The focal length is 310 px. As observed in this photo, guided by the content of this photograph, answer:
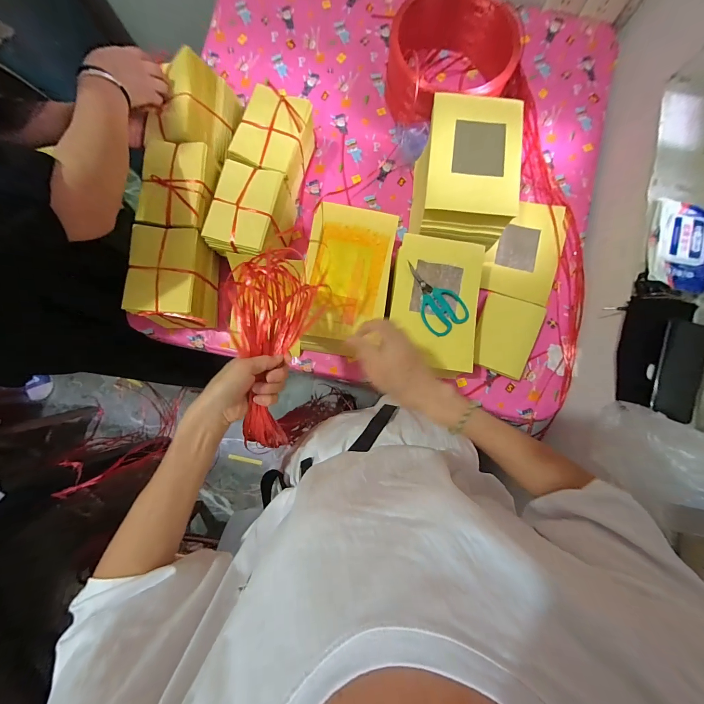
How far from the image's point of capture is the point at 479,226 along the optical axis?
22.49 inches

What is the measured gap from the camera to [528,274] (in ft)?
2.254

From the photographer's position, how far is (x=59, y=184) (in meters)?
0.383

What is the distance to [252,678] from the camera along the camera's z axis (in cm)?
17.0

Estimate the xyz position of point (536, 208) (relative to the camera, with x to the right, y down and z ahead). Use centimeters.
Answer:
(42.1, -32.8, 69.6)

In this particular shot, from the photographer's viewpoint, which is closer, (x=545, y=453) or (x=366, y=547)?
(x=366, y=547)

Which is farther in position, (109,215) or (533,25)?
(533,25)

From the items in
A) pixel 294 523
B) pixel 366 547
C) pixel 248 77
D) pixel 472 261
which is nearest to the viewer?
pixel 366 547

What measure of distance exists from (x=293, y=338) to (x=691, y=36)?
924 millimetres

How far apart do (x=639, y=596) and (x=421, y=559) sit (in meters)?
0.156

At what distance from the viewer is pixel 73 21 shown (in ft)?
2.859

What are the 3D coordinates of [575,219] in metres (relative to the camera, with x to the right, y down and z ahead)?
(0.522, -0.309, 0.712)

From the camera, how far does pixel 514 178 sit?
0.536 meters

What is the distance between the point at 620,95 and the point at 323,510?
1069mm

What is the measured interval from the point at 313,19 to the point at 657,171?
0.840 meters

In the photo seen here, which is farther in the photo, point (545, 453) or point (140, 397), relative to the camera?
point (140, 397)

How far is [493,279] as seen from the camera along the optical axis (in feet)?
2.242

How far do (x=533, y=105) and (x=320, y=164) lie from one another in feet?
1.745

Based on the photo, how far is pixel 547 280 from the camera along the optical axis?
27.02 inches

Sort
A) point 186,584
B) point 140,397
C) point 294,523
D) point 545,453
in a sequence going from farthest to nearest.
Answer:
point 140,397 > point 545,453 > point 186,584 > point 294,523

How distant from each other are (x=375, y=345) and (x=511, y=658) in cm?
30.3

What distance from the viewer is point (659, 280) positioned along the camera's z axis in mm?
523

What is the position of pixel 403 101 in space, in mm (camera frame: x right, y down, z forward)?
(117, -568, 692)
